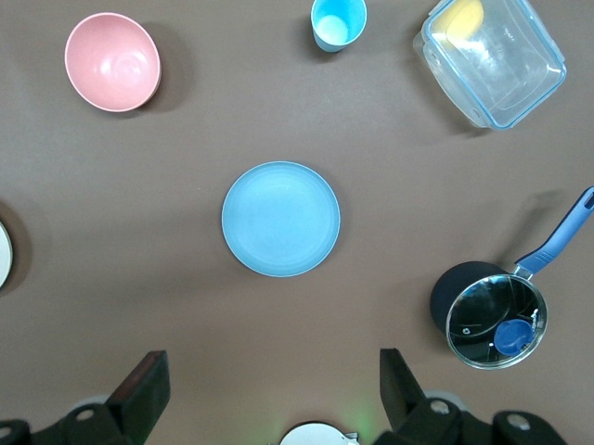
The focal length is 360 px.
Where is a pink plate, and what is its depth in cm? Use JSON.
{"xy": [112, 60], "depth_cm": 55.8}
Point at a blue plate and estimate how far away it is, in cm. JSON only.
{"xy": [281, 213], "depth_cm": 62.2}
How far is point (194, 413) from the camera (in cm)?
69.7
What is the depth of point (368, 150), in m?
0.61
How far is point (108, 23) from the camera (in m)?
0.53
